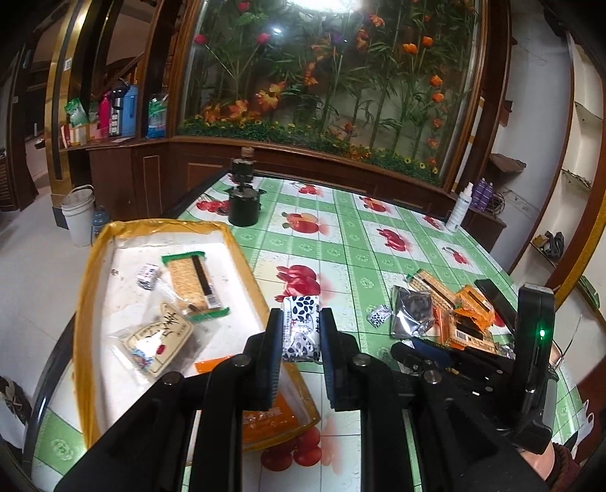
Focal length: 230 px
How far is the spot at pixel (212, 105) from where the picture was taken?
1089 mm
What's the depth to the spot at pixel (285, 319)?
116 mm
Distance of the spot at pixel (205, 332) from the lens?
221 mm
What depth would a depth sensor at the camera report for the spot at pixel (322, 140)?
1244 mm
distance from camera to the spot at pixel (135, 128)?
1025 mm
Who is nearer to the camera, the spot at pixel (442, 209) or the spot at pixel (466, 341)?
The spot at pixel (466, 341)
